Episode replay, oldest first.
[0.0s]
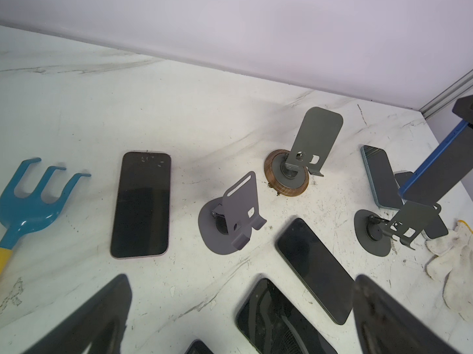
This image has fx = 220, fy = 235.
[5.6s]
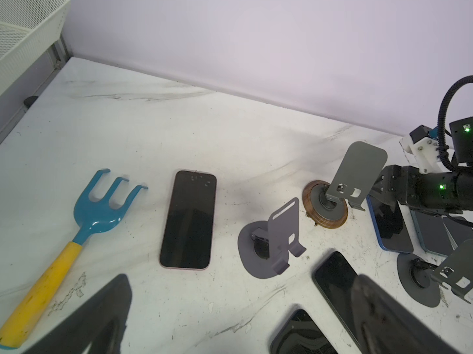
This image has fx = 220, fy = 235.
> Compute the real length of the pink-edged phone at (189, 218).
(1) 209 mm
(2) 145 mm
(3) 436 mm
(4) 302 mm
2
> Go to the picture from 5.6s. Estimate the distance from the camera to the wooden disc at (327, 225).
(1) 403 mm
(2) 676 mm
1
